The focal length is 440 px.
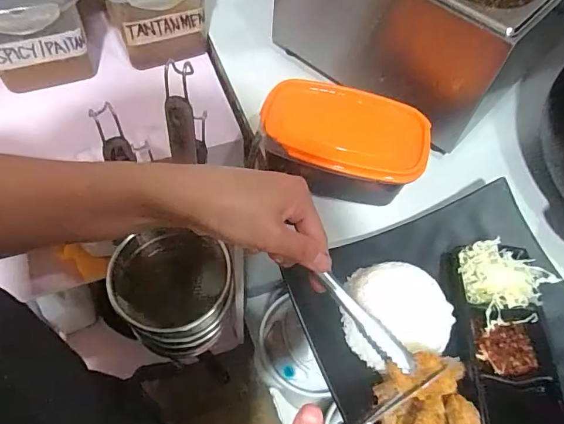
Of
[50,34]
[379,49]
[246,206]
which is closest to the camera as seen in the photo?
[246,206]

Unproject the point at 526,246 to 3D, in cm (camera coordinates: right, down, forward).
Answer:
(22.3, 3.1, 40.3)

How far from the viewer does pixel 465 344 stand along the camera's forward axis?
38.0 centimetres

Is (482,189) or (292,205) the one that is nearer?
(292,205)

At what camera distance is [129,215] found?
29.8 centimetres

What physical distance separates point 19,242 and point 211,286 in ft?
1.060

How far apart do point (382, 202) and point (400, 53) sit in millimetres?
218

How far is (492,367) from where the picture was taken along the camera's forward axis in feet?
1.187

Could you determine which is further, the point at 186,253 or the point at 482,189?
the point at 186,253

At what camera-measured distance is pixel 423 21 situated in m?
0.540

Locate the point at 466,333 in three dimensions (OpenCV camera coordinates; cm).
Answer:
(16.0, 10.5, 38.2)

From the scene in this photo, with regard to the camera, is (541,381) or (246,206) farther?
(541,381)

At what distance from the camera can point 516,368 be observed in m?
0.364

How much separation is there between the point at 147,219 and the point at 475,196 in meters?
0.313

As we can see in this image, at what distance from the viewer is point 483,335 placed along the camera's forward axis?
0.376m

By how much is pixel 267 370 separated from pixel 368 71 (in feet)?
1.926

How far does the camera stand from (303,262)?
307mm

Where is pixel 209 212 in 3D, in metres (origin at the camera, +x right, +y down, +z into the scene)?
(-0.046, 0.001, 0.278)

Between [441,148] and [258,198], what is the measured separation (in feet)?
0.982

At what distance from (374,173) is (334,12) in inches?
13.56

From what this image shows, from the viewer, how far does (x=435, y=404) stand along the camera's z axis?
1.060 feet

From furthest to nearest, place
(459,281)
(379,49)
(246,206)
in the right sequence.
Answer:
1. (379,49)
2. (459,281)
3. (246,206)

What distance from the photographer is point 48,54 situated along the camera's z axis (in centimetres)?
52.9
